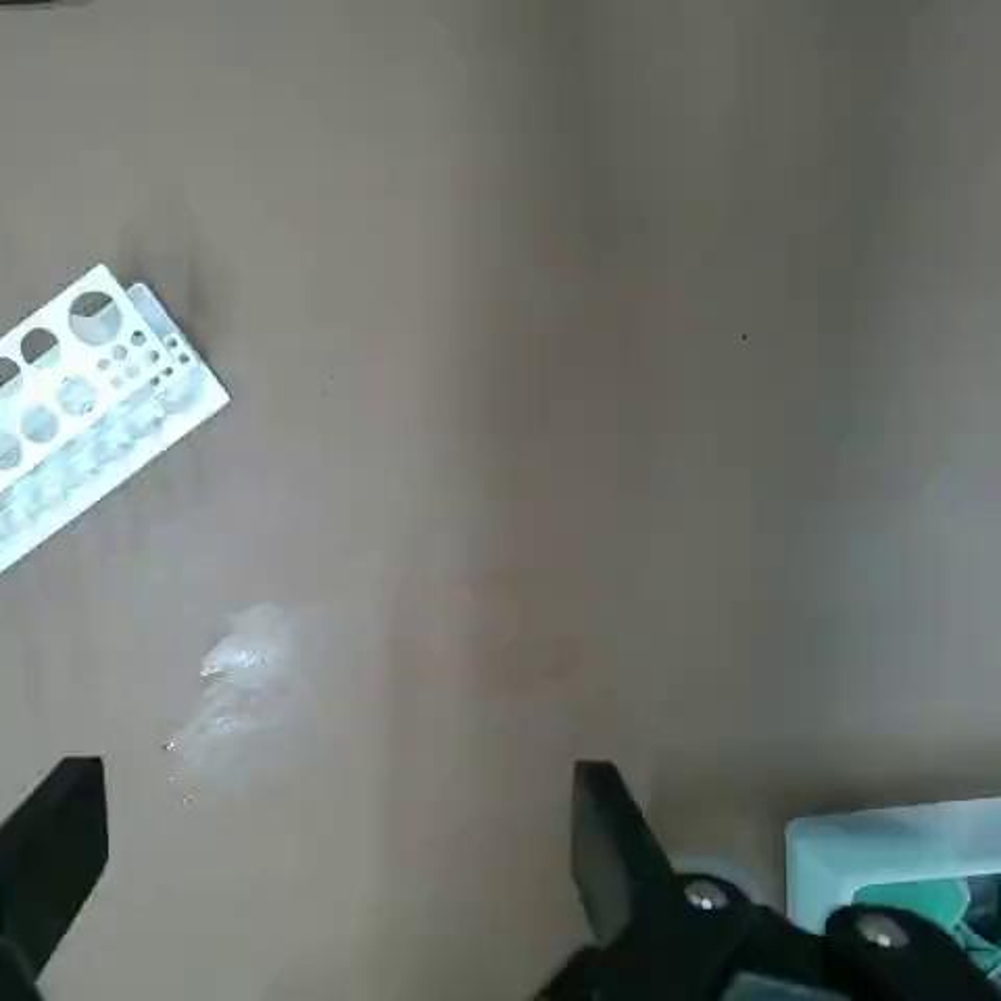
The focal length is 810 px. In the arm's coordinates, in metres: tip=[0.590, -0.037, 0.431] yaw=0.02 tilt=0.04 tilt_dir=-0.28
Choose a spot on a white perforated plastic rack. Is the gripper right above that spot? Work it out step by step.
White perforated plastic rack: pixel (94, 384)
Going straight down, the gripper lands at: (364, 500)
Gap right in the picture ≈ -0.155 m
Gap up in the picture ≈ 0.082 m
Picture right, in the arm's axes = (cos(yaw), sin(yaw)) = (cos(0.02), sin(0.02)) = (1.000, 0.020)
Picture up, in the arm's axes = (-sin(yaw), cos(yaw)) = (-0.020, 1.000)
Move = gap right × picture right + gap up × picture up = -0.155 × (1.000, 0.020) + 0.082 × (-0.020, 1.000) = (-0.157, 0.079) m
Target = tip + move = (0.590, -0.037) + (-0.157, 0.079) = (0.433, 0.042) m
Length of the move = √((-0.157)² + 0.079²) = 0.176 m
Lined up (within 0.02 m)? 0.176 ≥ 0.02, so no
